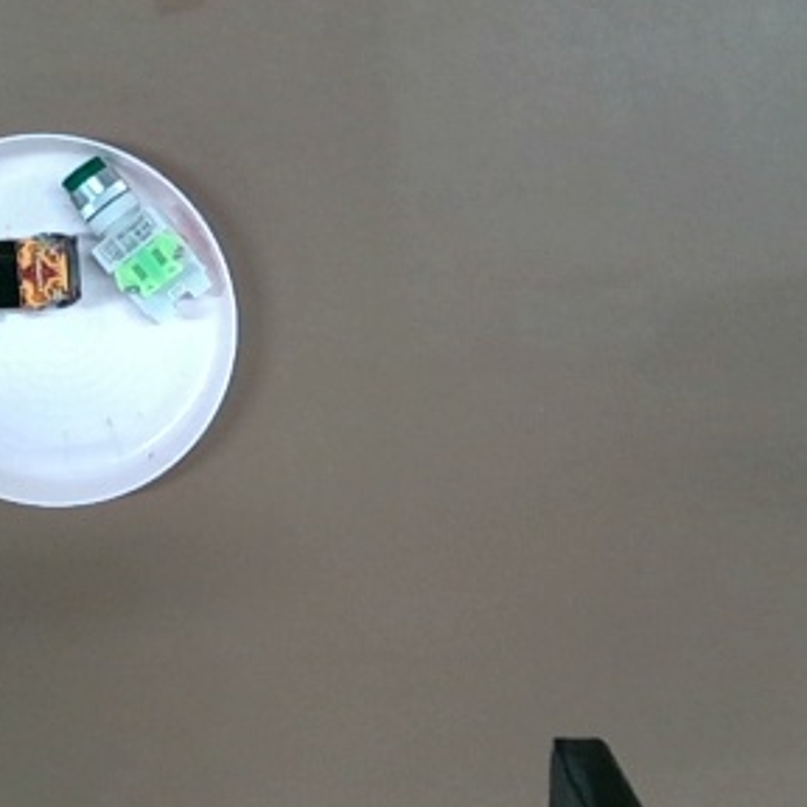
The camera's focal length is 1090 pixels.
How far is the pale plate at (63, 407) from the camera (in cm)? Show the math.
True size ≈ 18.5 cm
Edge pixels: (49, 135), (49, 505)
Size in the image = 505 - 135 = 370 px
Distance from the camera = focal length * true size / size in the image = 1090 * 18.5 / 370 = 54.5 cm
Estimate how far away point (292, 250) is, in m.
0.544
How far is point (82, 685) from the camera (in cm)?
58.2
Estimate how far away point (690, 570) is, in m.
0.568
